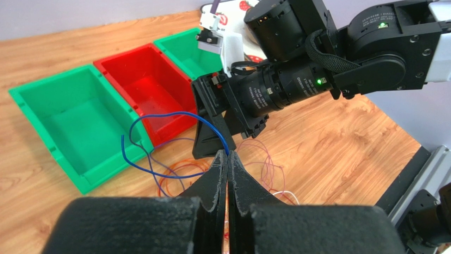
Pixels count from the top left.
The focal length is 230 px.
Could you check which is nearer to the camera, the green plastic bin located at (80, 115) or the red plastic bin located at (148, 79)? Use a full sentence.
Between the green plastic bin located at (80, 115) and the red plastic bin located at (148, 79), the one that comes first in depth is the green plastic bin.
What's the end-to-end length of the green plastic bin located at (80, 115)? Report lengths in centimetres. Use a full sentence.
Tip to tip, the green plastic bin located at (80, 115) measures about 18.5 centimetres.
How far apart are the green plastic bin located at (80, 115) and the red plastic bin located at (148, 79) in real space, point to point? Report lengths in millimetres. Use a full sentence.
The actual distance between the green plastic bin located at (80, 115) and the red plastic bin located at (148, 79) is close to 152 millimetres.
